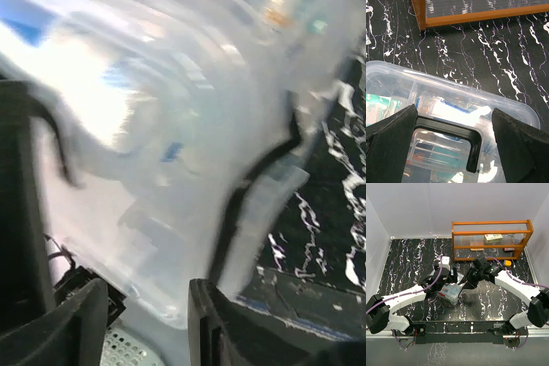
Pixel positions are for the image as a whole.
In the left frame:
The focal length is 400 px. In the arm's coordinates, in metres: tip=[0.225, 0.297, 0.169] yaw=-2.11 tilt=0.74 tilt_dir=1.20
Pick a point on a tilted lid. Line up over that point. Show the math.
Tilted lid: pixel (148, 177)
Where the gripper would land: (338, 100)
Error right in the image ≈ -0.020 m
Error up in the image ≈ 0.026 m, after correcting for the viewing angle (in raw pixels, the point is below the landing spot)
Image right, in the arm's axes = (cos(yaw), sin(yaw)) = (cos(-2.11), sin(-2.11)) = (-0.513, -0.858)
Image up, in the arm's axes = (-sin(yaw), cos(yaw)) = (0.858, -0.513)
Move = error right × image right + error up × image up = -0.020 × (-0.513, -0.858) + 0.026 × (0.858, -0.513) = (0.033, 0.004) m
Goal = tip + move = (0.225, 0.297) + (0.033, 0.004) = (0.258, 0.301) m
Length of the move = √(0.033² + 0.004²) = 0.033 m
Lined up to begin with (within 0.02 m)? 0.033 ≥ 0.02, so no
